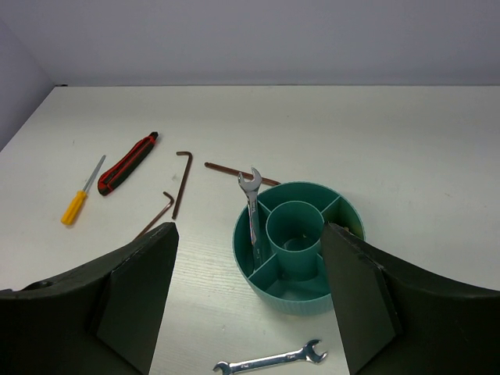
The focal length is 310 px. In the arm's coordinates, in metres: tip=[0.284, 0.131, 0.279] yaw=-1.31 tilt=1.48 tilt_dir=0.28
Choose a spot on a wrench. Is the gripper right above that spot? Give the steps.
Wrench: at (306, 355)
Spot straight below the gripper: (294, 335)
Offset right in the picture ≈ 0.012 m
Offset up in the picture ≈ -0.022 m
Picture right, in the arm's axes = (cos(yaw), sin(yaw)) = (cos(-1.31), sin(-1.31)) = (0.258, -0.966)
Picture up, in the arm's axes = (-sin(yaw), cos(yaw)) = (0.966, 0.258)
Move = offset right × picture right + offset up × picture up = 0.012 × (0.258, -0.966) + (-0.022) × (0.966, 0.258) = (-0.018, -0.017) m
Goal = tip + move = (0.284, 0.131) + (-0.018, -0.017) = (0.266, 0.114) m
Distance to move = √((-0.018)² + (-0.017)²) = 0.025 m
Lined up (within 0.02 m)? 0.025 ≥ 0.02, so no
